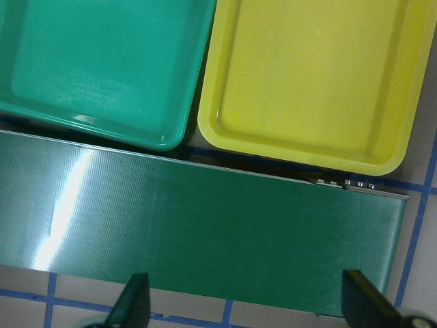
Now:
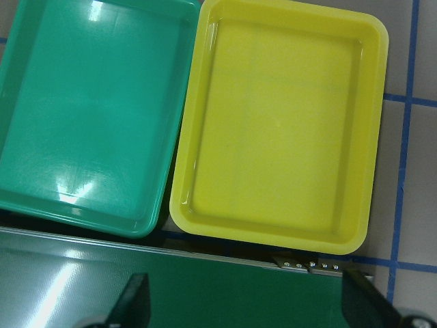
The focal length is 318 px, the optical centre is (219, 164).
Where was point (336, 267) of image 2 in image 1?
[371, 186]
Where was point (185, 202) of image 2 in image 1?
[214, 115]
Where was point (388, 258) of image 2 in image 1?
[422, 183]
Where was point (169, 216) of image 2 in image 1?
[196, 130]
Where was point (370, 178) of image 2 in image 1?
[415, 96]
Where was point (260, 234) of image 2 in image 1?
[292, 151]
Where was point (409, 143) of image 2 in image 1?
out of view
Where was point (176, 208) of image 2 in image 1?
[205, 120]
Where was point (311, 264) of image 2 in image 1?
[345, 182]
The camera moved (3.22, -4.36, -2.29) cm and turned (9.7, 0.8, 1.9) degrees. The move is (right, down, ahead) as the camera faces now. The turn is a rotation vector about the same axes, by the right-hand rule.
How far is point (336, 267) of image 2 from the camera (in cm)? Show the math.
In image 1: (371, 186)
Lens distortion: small
Without the rotation = (371, 186) rotated by (-9.7, -0.8, -1.9) degrees = (371, 236)
Shift in x = 371 - 336 = 35 px
Pixels from centre = 371 - 219 = 152 px
Depth = (focal length * move right - pixels from centre * move ahead) / shift = (318 * 3.22 - 152 * (-2.29)) / 35 = (1023.96 - (-348.08)) / 35 = 1372.04 / 35 = 39.2 cm
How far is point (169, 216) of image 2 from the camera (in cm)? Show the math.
In image 1: (196, 130)
Lens distortion: small
Without the rotation = (196, 130) rotated by (-9.7, -0.8, -1.9) degrees = (191, 185)
Shift in y = 185 - 216 = -31 px
Pixels from centre = 185 - 164 = 21 px
Depth = (focal length * move down - pixels from centre * move ahead) / shift = (318 * (-4.36) - 21 * (-2.29)) / (-31) = (-1386.48 - (-48.09)) / (-31) = -1338.39 / (-31) = 43.2 cm
